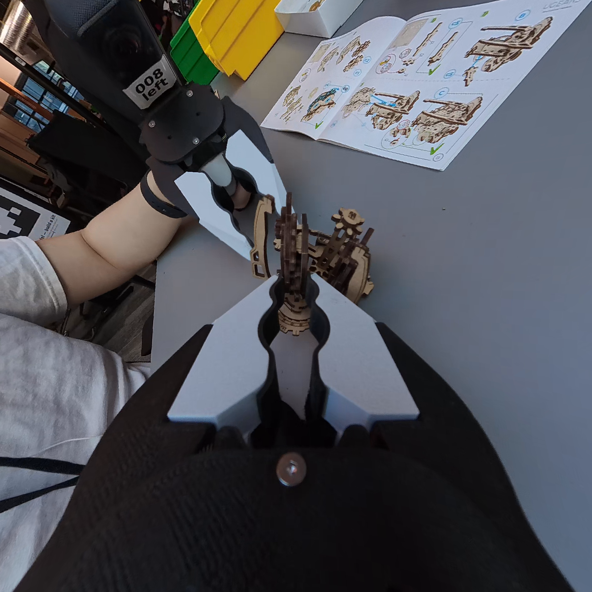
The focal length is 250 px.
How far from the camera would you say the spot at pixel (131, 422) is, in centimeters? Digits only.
6.2

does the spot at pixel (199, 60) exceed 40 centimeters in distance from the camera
Yes.

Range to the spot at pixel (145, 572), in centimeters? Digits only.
3.8

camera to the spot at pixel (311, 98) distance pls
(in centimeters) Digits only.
29.5

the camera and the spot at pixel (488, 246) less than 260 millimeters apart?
Yes.

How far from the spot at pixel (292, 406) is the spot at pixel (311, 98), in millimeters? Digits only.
335

